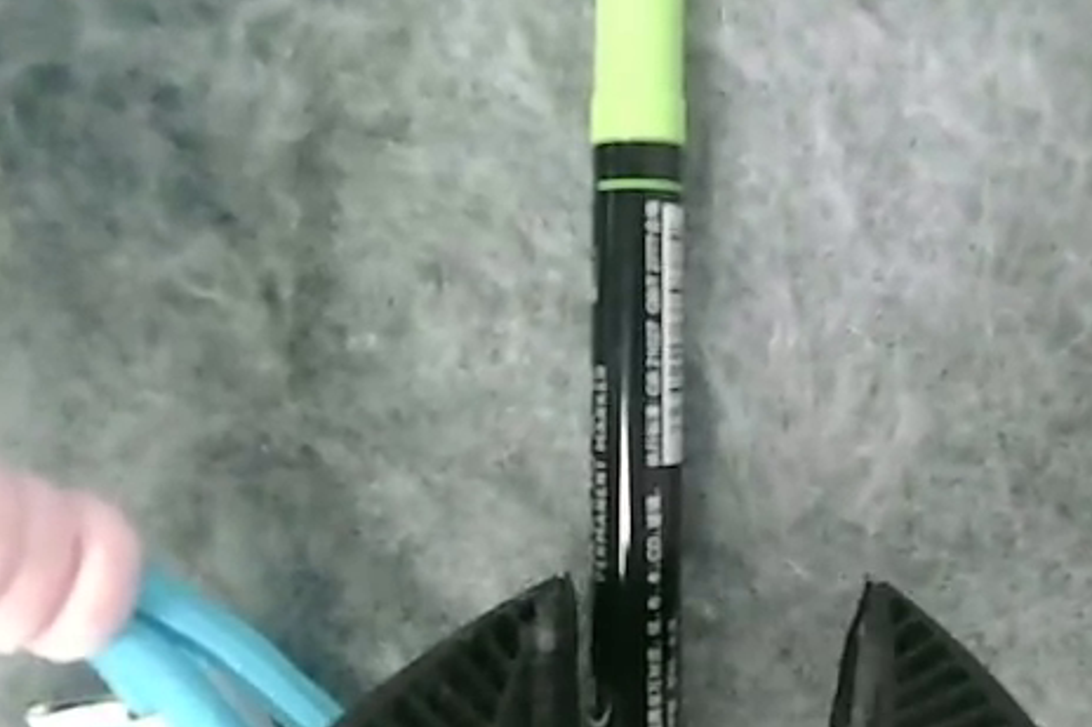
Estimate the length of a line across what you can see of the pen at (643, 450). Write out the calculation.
Physical size ≈ 1.1 cm
Edges: (591, 450), (681, 450)
Size in the image = 681 - 591 = 90 px
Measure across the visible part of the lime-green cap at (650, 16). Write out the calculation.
Physical size ≈ 1.0 cm
Edges: (596, 16), (683, 16)
Size in the image = 683 - 596 = 87 px
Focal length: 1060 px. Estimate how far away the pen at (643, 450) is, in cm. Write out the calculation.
Depth = focal length · physical size / size in the image = 1060 · 1.1 / 90 = 13.0 cm
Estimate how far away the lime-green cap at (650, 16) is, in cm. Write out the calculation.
Depth = focal length · physical size / size in the image = 1060 · 1.0 / 87 = 12.2 cm
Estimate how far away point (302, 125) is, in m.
0.12
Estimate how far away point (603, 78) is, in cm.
12.3
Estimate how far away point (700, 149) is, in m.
0.13
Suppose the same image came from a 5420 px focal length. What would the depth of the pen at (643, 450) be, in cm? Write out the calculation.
Depth = focal length · physical size / size in the image = 5420 · 1.1 / 90 = 66.2 cm
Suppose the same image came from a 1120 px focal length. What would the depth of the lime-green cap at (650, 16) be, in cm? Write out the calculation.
Depth = focal length · physical size / size in the image = 1120 · 1.0 / 87 = 12.9 cm
